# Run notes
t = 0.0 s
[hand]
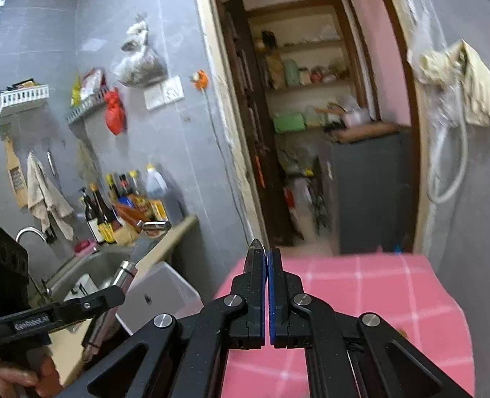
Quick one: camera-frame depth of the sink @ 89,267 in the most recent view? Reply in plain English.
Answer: I'd say 0.741 m.
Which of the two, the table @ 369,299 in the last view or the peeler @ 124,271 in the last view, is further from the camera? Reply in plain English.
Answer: Farther: the table
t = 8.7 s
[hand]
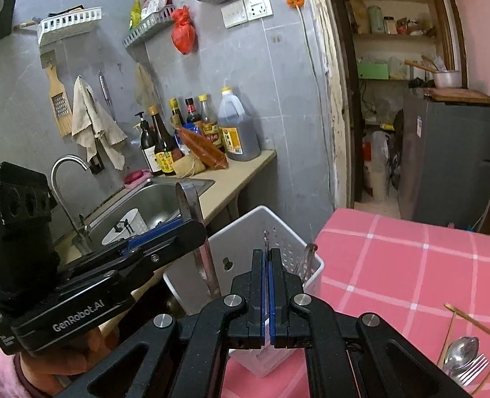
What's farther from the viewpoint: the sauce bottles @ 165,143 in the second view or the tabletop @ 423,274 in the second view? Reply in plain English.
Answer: The sauce bottles are more distant.
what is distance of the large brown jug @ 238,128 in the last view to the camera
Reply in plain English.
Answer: Close to 0.678 m.
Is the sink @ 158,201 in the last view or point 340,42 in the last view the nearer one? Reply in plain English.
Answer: Going with point 340,42 in the last view.
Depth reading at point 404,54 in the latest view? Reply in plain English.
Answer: That's 1.147 m.
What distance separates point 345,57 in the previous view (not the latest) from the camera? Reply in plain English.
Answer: 1.542 m, roughly.
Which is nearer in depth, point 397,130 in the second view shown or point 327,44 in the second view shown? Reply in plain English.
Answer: Looks like point 327,44 in the second view shown.
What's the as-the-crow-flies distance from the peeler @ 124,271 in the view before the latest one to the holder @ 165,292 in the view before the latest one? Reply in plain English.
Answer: 0.162 m or so.
